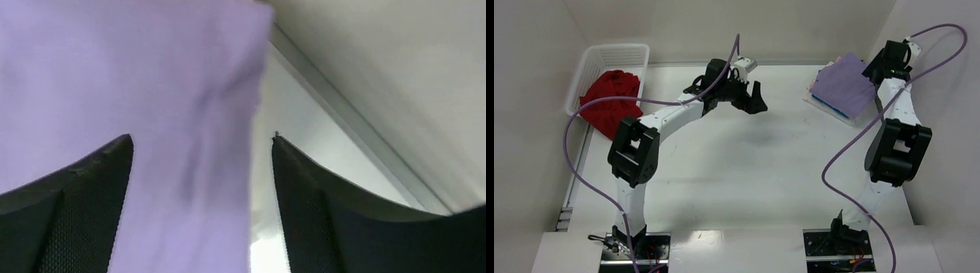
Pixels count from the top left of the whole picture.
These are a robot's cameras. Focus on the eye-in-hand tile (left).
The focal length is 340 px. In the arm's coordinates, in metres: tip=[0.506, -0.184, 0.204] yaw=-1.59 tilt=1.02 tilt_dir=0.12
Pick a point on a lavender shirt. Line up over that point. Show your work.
Lavender shirt: pixel (121, 119)
Going straight down, the gripper lands at: (235, 144)
Error right in the image ≈ -0.081 m
Error up in the image ≈ 0.017 m
Image right, in the arm's axes = (cos(yaw), sin(yaw)) = (cos(-1.59), sin(-1.59)) = (-0.019, -1.000)
Image up, in the arm's axes = (-sin(yaw), cos(yaw)) = (1.000, -0.019)
Move = error right * image right + error up * image up = -0.081 * (-0.019, -1.000) + 0.017 * (1.000, -0.019) = (0.019, 0.081) m
Target = tip + move = (0.506, -0.184) + (0.019, 0.081) = (0.525, -0.103) m
Length of the move = sqrt(0.019^2 + 0.081^2) = 0.083 m
Lined up before the move (within 0.02 m)? 0.083 >= 0.02, so no
